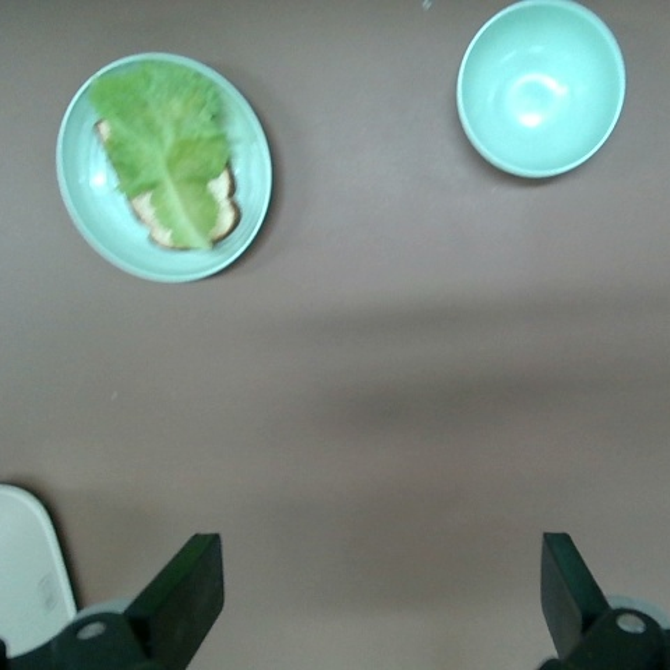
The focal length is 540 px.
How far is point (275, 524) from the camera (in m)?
0.592
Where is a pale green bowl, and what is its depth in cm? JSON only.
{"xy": [540, 87], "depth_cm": 46.9}
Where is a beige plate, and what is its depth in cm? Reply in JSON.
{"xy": [10, 579], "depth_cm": 53.9}
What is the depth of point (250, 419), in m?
0.567
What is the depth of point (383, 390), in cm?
55.3
